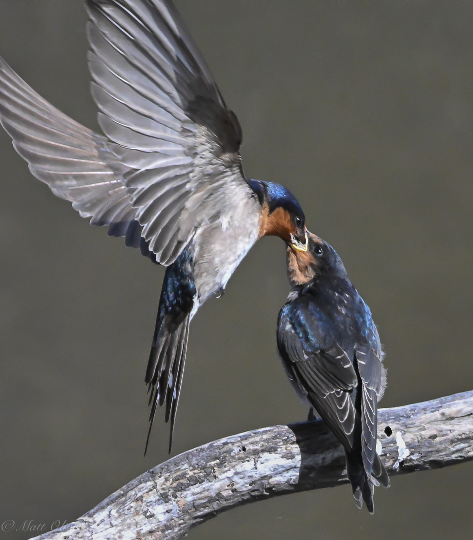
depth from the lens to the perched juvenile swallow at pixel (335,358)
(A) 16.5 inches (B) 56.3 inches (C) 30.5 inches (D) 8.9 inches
A
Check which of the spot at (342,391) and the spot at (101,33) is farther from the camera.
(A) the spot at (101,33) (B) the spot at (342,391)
B
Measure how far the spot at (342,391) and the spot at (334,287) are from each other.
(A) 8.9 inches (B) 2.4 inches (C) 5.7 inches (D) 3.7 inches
B
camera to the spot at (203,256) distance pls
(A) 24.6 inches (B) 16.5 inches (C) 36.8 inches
B
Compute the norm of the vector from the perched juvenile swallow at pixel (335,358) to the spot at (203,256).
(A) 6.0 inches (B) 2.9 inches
B
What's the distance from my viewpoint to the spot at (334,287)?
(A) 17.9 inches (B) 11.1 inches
A
